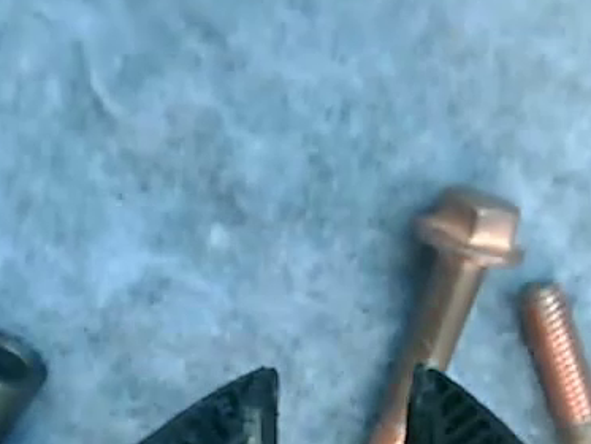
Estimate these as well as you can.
Q: the depth at the copper bolt @ (x=439, y=305) (millimetres)?
A: 128 millimetres
Q: What distance is the point at (x=192, y=191) from the camera at (millimetres)?
A: 135 millimetres
Q: The copper bolt @ (x=439, y=305) and the point at (x=484, y=227): distance (millimetres)?
A: 17 millimetres
Q: The point at (x=43, y=219) is how far from the camera (millimetres)?
A: 137 millimetres
